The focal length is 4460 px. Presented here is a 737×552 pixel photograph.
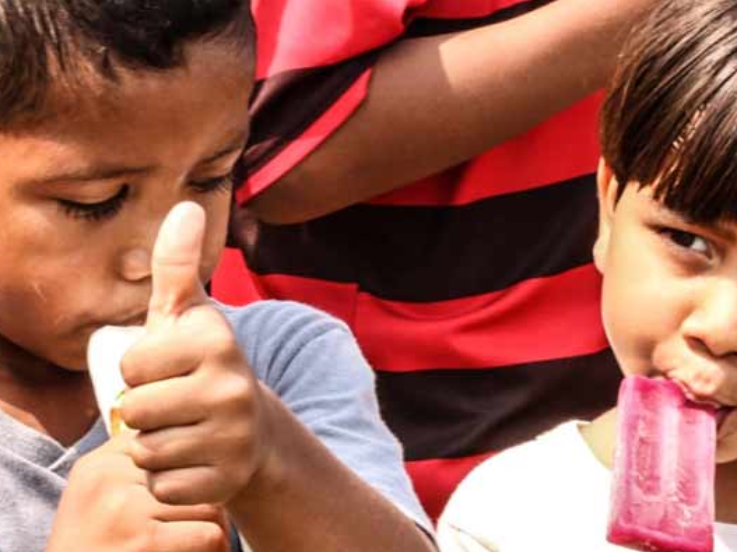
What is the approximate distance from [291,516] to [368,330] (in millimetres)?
2175

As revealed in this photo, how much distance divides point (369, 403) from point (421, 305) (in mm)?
1483

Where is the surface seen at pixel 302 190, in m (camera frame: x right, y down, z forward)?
(-0.09, -0.12, 6.08)

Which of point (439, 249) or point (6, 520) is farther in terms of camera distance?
point (439, 249)

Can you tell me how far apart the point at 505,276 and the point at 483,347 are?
4.4 inches

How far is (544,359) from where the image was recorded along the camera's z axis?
248 inches

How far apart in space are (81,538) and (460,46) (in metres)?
2.18

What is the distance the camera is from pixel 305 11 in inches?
234

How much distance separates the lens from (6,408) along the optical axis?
4653 mm

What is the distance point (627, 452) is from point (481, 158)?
153 centimetres

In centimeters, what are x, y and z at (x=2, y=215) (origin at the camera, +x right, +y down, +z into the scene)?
(-37, -6, 445)

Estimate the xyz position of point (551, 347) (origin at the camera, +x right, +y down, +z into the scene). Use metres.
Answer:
(0.26, 0.10, 6.31)

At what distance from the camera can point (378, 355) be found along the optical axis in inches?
249

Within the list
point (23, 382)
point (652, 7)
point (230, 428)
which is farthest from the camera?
point (652, 7)

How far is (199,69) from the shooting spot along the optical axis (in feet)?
14.5

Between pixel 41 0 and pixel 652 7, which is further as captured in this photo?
pixel 652 7

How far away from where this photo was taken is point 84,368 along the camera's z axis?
15.2 feet

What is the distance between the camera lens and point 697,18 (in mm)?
5250

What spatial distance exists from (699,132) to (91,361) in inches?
40.9

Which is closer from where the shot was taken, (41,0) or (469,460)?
(41,0)

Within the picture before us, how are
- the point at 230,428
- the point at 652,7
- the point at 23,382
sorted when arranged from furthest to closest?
the point at 652,7 → the point at 23,382 → the point at 230,428

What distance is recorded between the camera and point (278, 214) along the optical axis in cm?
616

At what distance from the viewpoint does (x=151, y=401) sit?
3.82 meters
